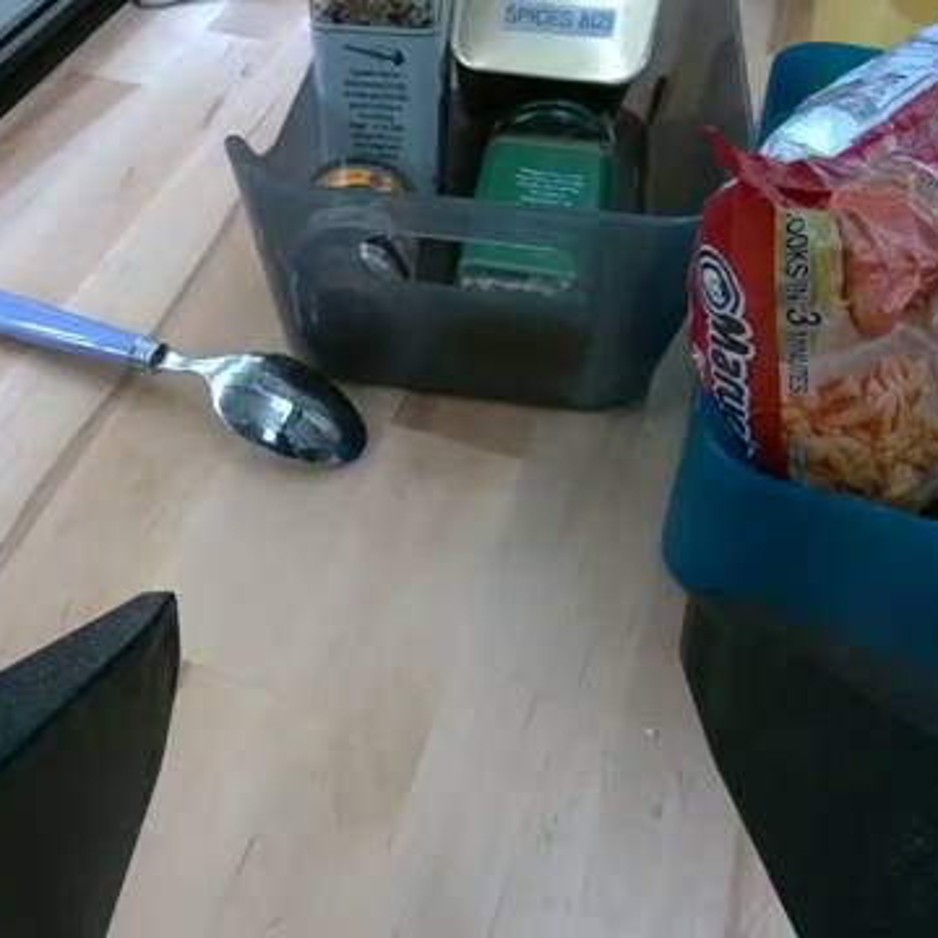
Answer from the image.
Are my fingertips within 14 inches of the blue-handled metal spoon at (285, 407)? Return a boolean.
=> True
